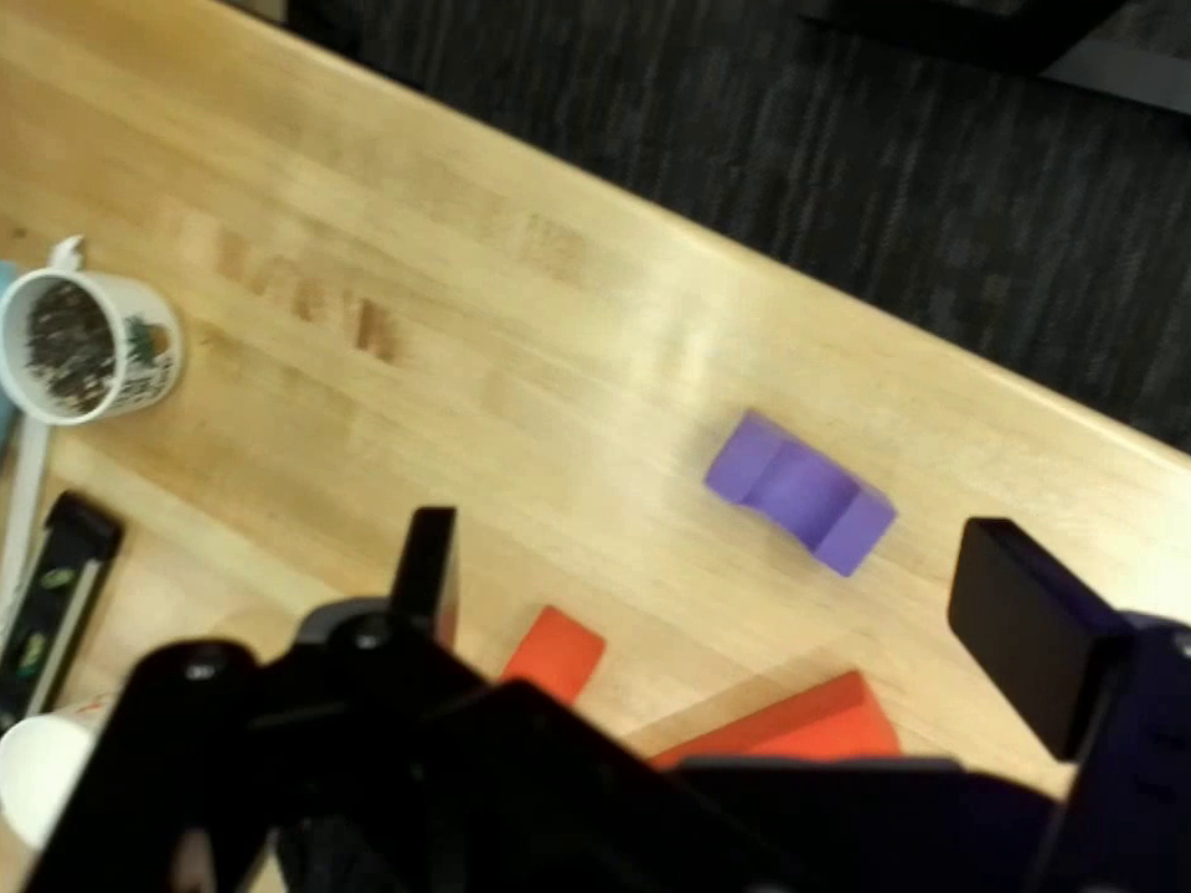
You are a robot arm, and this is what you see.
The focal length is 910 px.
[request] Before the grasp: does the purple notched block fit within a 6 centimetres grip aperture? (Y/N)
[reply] Y
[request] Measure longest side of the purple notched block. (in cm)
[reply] 7.7 centimetres
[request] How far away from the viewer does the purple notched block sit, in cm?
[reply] 41.7 centimetres
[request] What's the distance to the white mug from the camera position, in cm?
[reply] 47.2 centimetres
